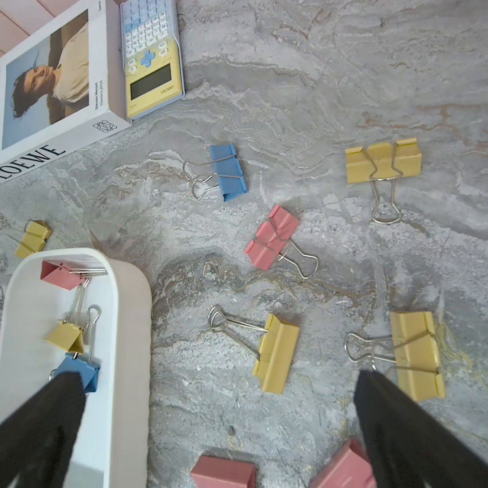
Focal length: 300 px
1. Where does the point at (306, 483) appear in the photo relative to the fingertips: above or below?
The point at (306, 483) appears below the fingertips in the photo.
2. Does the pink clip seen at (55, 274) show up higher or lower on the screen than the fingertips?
The pink clip seen at (55, 274) is higher in the image.
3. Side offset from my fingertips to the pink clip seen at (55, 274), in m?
0.182 m left, approximately.
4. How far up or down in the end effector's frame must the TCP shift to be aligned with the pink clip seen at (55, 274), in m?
Move 0.110 m down.
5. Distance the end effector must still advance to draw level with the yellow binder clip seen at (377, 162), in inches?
About 6.3 in.
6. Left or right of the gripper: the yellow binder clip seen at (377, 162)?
Right for the yellow binder clip seen at (377, 162).
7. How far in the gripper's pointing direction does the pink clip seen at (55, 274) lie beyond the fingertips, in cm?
About 20.1 cm.
